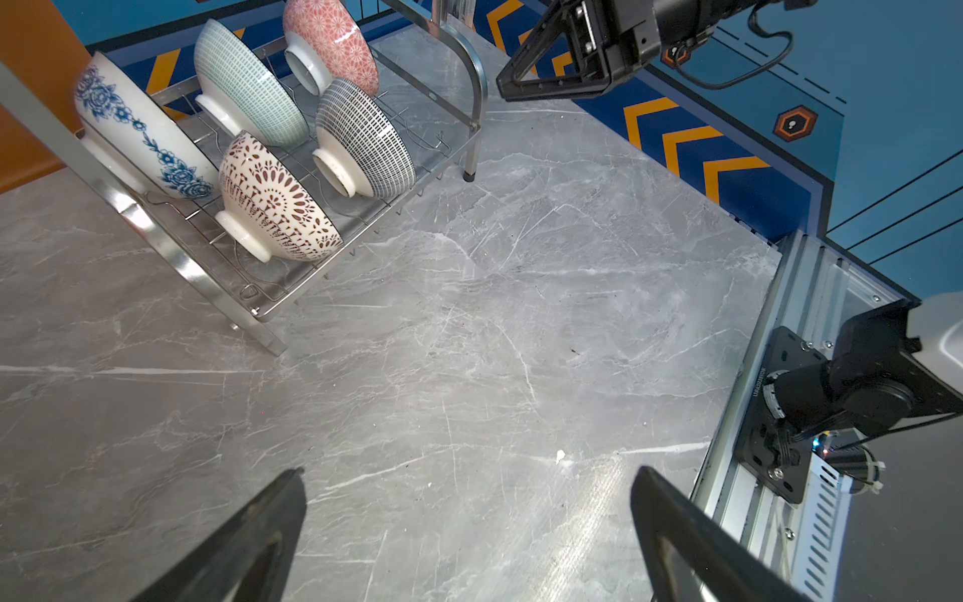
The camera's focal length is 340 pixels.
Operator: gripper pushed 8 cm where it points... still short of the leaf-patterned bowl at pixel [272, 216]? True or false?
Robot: True
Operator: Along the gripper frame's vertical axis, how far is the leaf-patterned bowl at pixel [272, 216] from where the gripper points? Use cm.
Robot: up 2.3
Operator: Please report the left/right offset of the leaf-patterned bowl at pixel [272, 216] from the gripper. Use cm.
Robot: left 15.1
